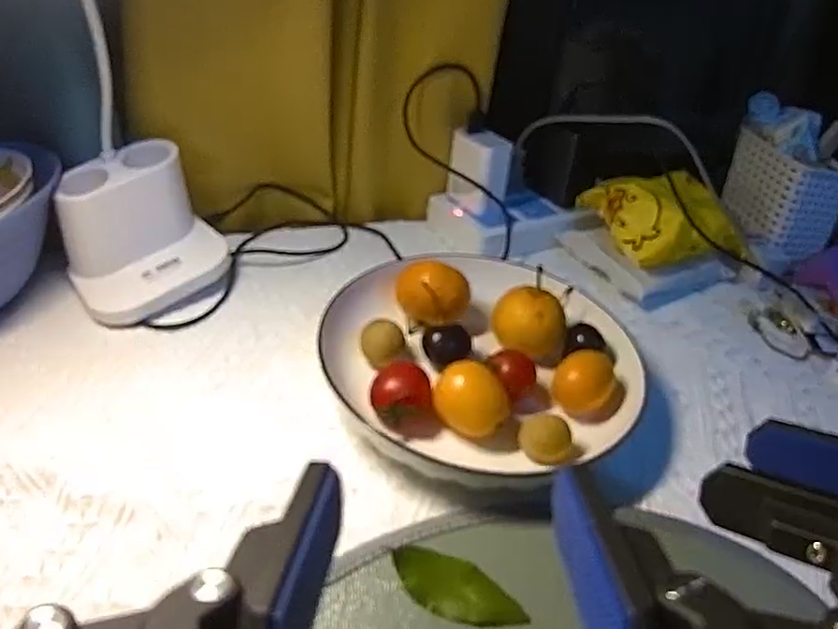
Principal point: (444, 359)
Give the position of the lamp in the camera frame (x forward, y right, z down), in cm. (33.3, -19.8, -5.8)
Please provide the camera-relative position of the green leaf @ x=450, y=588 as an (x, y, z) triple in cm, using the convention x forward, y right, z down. (21.5, 0.3, 9.9)
